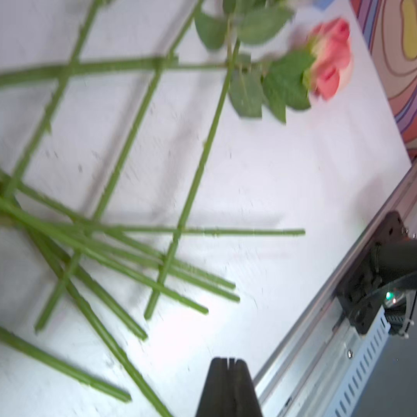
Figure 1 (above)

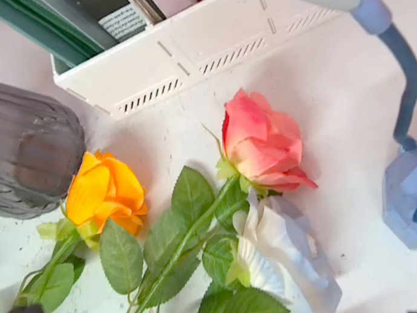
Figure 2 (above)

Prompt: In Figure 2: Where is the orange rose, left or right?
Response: left

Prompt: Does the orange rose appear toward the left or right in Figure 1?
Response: right

